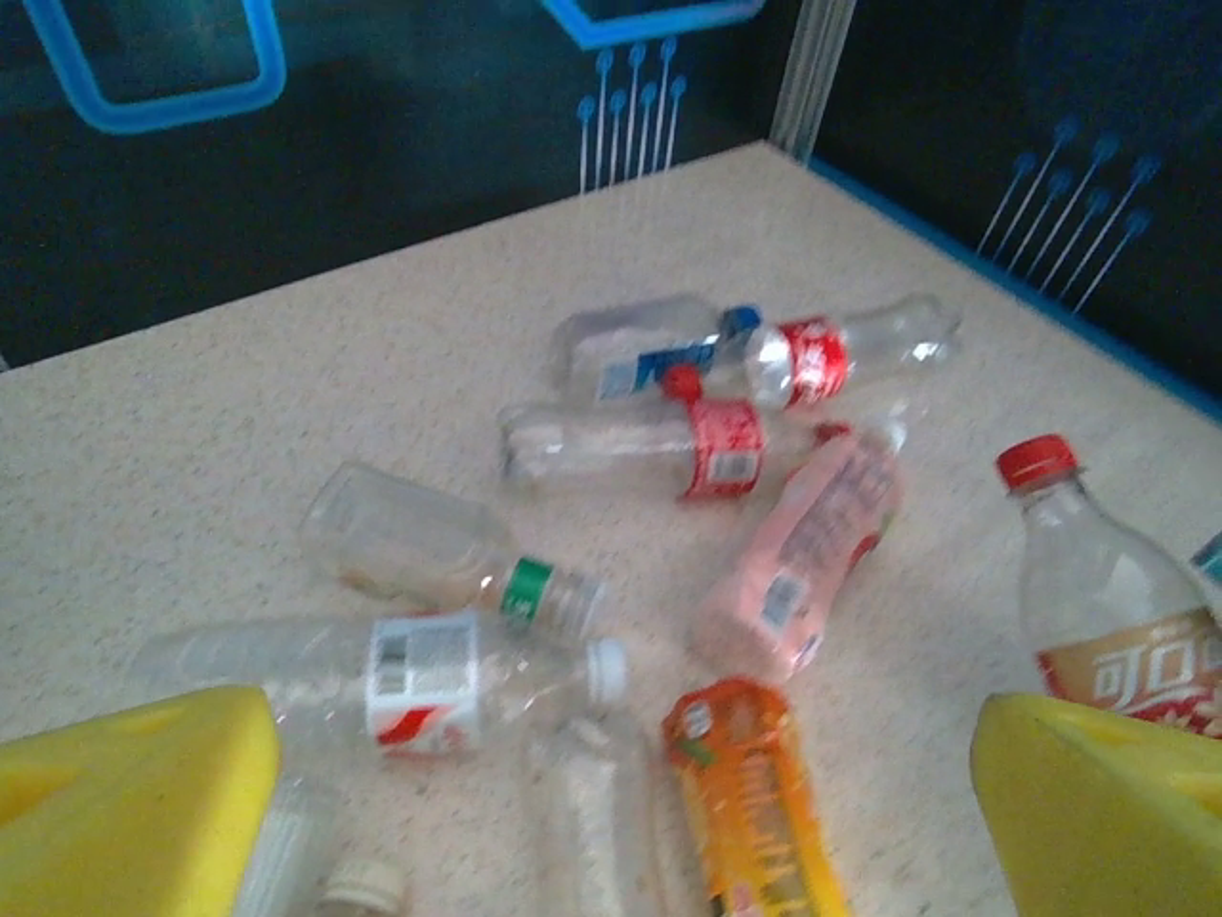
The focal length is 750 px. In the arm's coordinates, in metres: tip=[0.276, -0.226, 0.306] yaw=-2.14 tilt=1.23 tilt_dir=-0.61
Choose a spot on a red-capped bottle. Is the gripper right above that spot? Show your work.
Red-capped bottle: pixel (1117, 614)
Going straight down, the gripper lands: below the picture
Gap right in the picture ~ 0.209 m
Gap up in the picture ~ 0.116 m
Picture right, in the arm's axes = (cos(yaw), sin(yaw)) = (cos(-2.14), sin(-2.14)) = (-0.539, -0.842)
Picture up, in the arm's axes = (-sin(yaw), cos(yaw)) = (0.842, -0.539)
Move = gap right * picture right + gap up * picture up = 0.209 * (-0.539, -0.842) + 0.116 * (0.842, -0.539) = (-0.015, -0.239) m
Target = tip + move = (0.276, -0.226) + (-0.015, -0.239) = (0.261, -0.465) m
Length of the move = sqrt((-0.015)**2 + (-0.239)**2) = 0.239 m
Lined up (within 0.02 m)? 0.239 >= 0.02, so no
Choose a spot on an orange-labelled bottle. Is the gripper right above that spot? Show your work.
Orange-labelled bottle: pixel (755, 803)
Going straight down, the gripper lands: below the picture
Gap right in the picture ~ 0.082 m
Gap up in the picture ~ 0.070 m
Picture right, in the arm's axes = (cos(yaw), sin(yaw)) = (cos(-2.14), sin(-2.14)) = (-0.539, -0.842)
Picture up, in the arm's axes = (-sin(yaw), cos(yaw)) = (0.842, -0.539)
Move = gap right * picture right + gap up * picture up = 0.082 * (-0.539, -0.842) + 0.070 * (0.842, -0.539) = (0.015, -0.107) m
Target = tip + move = (0.276, -0.226) + (0.015, -0.107) = (0.291, -0.333) m
Length of the move = sqrt(0.015**2 + (-0.107)**2) = 0.108 m
Lined up (within 0.02 m)? 0.108 >= 0.02, so no
